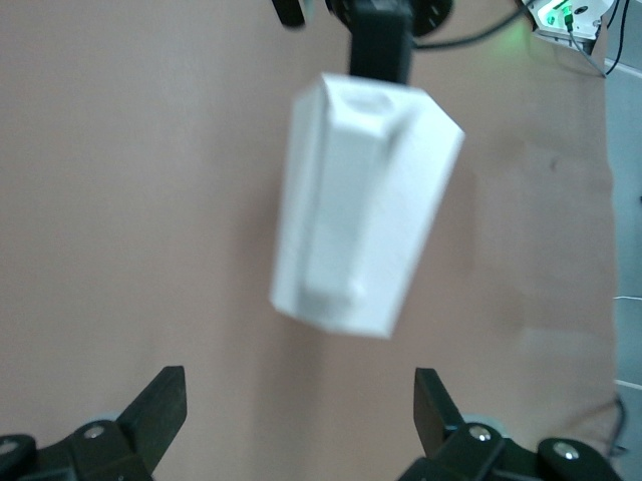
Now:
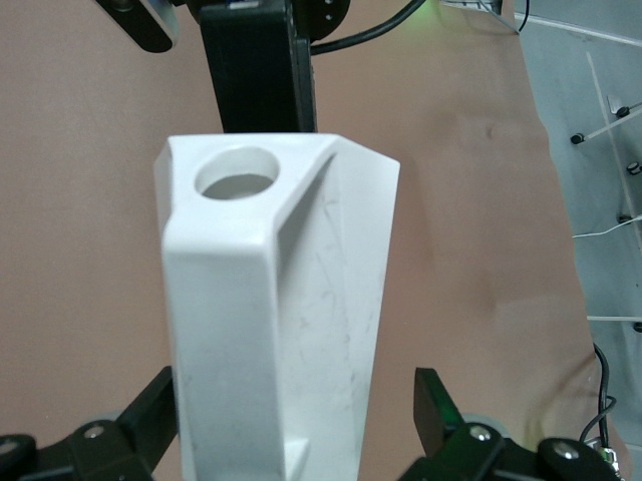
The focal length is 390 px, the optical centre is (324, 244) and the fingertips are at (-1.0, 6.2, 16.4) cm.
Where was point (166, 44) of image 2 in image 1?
[300, 23]
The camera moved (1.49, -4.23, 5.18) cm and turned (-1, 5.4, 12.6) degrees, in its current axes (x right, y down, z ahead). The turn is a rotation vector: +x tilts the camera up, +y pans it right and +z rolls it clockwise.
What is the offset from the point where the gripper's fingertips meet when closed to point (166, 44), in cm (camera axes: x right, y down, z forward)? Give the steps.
In image 1: (300, 23)
Lens distortion: small
Corrected for the turn = (300, 23) rotated by (1, -5.4, -12.6) degrees = (213, 25)
Shift in x = 213 - 166 = 47 px
Pixels from centre = 213 - 324 = -111 px
Depth = (focal length * move right - pixels from centre * move ahead) / shift = (390 * 1.49 - (-111) * 5.18) / 47 = (581.1 - (-574.98)) / 47 = 1156.08 / 47 = 24.6 cm
Right of the camera ~ -10.1 cm
Down from the camera ~ -12.7 cm
From the fingertips = (right, down, depth) - fingertips = (-10.1, -12.7, 24.6) - (-1.0, 6.2, 16.4) = (-9.1, -18.9, 8.2) cm
Is that point where the fingertips would close? no
